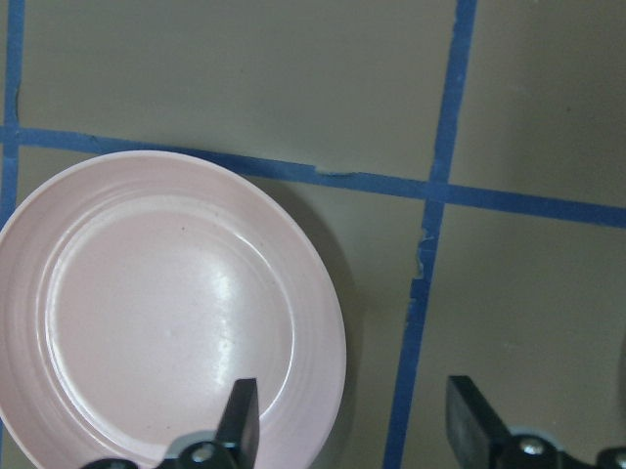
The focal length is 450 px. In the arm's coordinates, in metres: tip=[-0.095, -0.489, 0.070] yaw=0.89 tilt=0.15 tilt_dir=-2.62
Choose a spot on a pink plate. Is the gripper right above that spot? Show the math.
Pink plate: at (159, 282)
Where the gripper would land: (362, 332)
Error right in the picture: about -0.113 m
Error up in the picture: about 0.028 m
Picture right, in the arm's axes = (cos(yaw), sin(yaw)) = (cos(0.89), sin(0.89)) = (0.629, 0.777)
Picture up, in the arm's axes = (-sin(yaw), cos(yaw)) = (-0.777, 0.629)
Move = error right * picture right + error up * picture up = -0.113 * (0.629, 0.777) + 0.028 * (-0.777, 0.629) = (-0.093, -0.070) m
Goal = tip + move = (-0.095, -0.489) + (-0.093, -0.070) = (-0.188, -0.559) m
Length of the move = sqrt((-0.093)^2 + (-0.070)^2) = 0.116 m
Lined up (within 0.02 m)? 0.116 >= 0.02, so no
